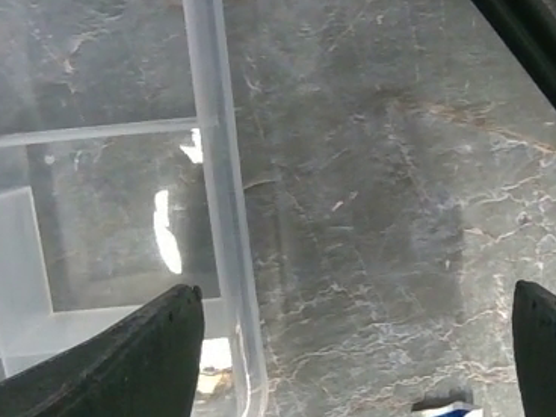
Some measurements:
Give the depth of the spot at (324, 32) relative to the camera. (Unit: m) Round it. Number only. 0.17
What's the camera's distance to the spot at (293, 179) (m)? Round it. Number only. 0.17
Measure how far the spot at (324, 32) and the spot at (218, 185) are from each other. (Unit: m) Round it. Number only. 0.05
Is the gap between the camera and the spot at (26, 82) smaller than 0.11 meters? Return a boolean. False
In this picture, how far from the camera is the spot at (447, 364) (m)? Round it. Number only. 0.18
